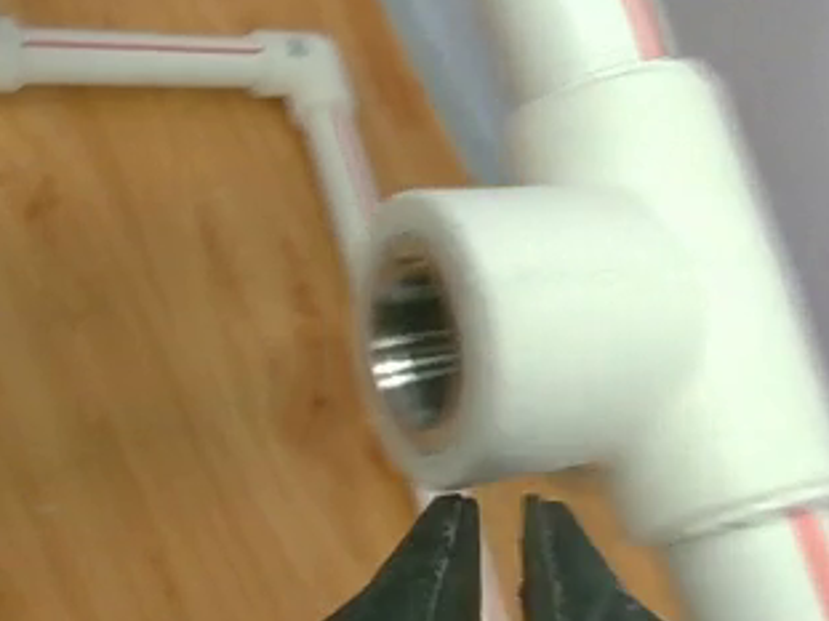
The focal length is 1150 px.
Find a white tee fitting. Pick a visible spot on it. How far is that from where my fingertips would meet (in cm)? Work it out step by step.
Where the fingertips would meet: pixel (462, 529), depth: about 14.9 cm
White tee fitting: pixel (587, 329), depth: about 13.5 cm
Ahead = object depth - fingertip depth = 13.5 - 14.9 = -1.4 cm
Right of the fingertips: about 1.5 cm
Down from the fingertips: about -2.5 cm
Distance = sqrt(ahead^2 + right^2 + down^2) = sqrt((-1.4)^2 + 1.5^2 + (-2.5)^2) = 3.2 cm
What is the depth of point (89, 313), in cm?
52.1
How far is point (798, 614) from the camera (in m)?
0.14
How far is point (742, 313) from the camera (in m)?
0.15
